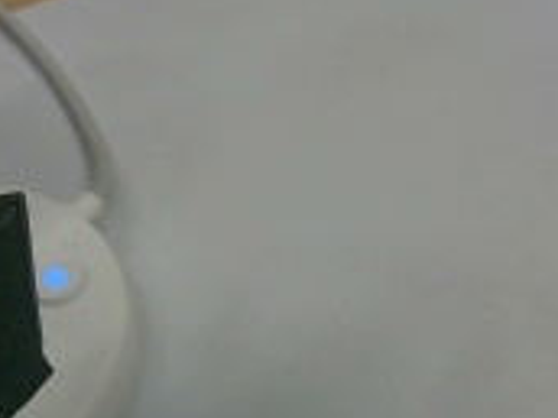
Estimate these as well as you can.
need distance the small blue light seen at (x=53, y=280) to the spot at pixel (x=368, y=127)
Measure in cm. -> 15.3 centimetres.
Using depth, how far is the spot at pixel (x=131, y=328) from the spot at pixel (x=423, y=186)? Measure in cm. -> 13.2 centimetres.
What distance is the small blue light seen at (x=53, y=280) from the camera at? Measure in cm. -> 20.0 centimetres.
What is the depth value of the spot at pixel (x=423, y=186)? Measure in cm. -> 27.6 centimetres.
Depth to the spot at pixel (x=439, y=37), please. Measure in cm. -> 35.2 centimetres.
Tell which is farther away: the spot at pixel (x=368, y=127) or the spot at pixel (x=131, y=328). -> The spot at pixel (x=368, y=127).
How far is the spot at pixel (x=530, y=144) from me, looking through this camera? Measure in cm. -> 29.5 centimetres.
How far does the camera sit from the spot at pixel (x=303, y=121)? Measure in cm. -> 30.2 centimetres.
